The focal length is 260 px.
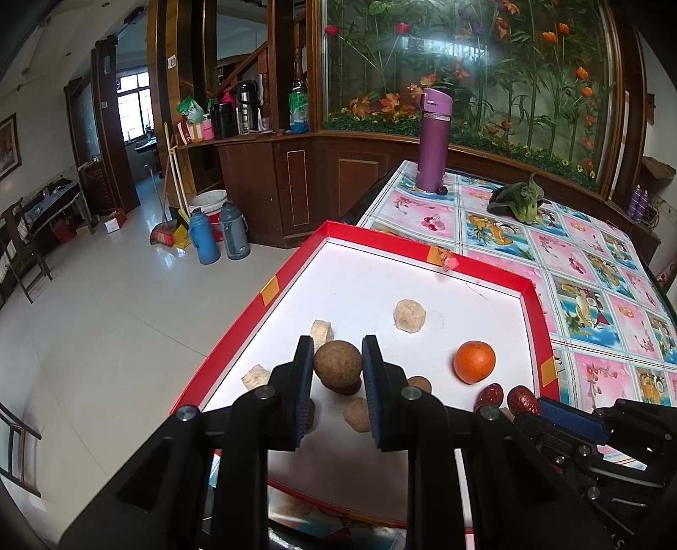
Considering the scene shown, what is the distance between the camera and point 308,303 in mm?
231

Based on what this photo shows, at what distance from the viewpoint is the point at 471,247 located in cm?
33.0

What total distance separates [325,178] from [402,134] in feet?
1.644

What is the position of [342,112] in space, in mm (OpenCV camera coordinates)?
(34, -892, 1196)

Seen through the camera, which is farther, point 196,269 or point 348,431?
point 196,269

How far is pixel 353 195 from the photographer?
4.622ft

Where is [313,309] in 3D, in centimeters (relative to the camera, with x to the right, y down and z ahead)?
(-1.9, 2.7, 22.4)

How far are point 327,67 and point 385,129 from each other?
476 millimetres

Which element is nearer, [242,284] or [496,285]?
[496,285]

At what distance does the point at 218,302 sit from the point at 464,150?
1448mm

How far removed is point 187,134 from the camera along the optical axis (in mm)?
1329

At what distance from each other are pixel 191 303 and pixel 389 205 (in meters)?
1.227

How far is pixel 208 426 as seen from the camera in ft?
0.213

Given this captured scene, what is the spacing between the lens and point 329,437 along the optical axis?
0.467ft

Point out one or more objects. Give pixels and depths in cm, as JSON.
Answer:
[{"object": "red-rimmed white tray", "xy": [271, 292], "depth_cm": 21.4}, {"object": "round brown longan", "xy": [337, 365], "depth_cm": 10.6}]

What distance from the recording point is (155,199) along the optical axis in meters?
2.567

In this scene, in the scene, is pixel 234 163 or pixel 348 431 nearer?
pixel 348 431

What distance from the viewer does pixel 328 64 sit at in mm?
1032
